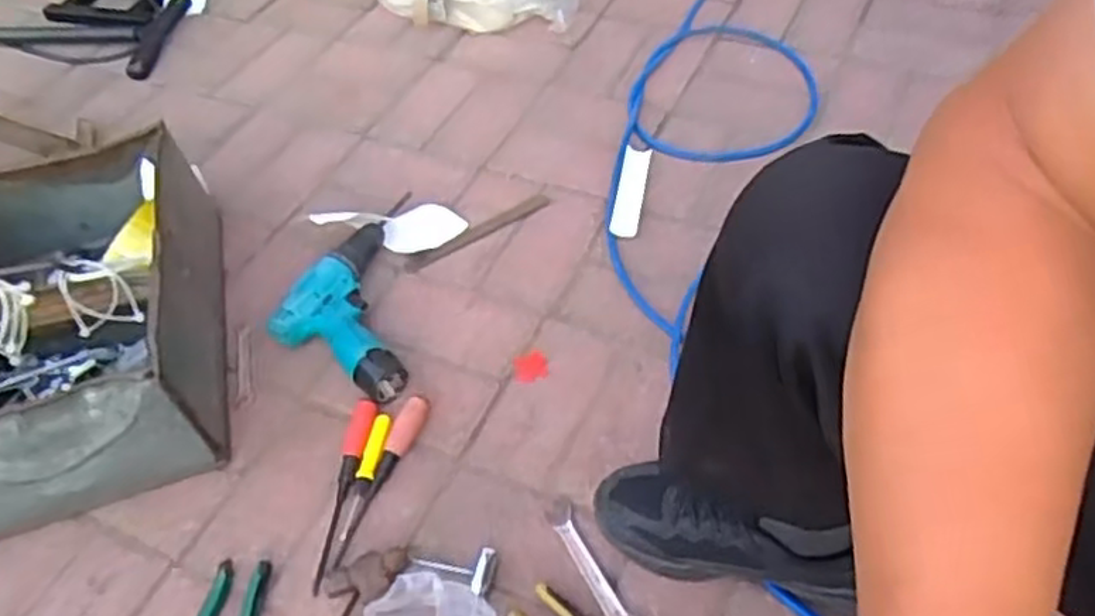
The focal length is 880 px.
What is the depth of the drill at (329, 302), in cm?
104.7
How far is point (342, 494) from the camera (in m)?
0.871
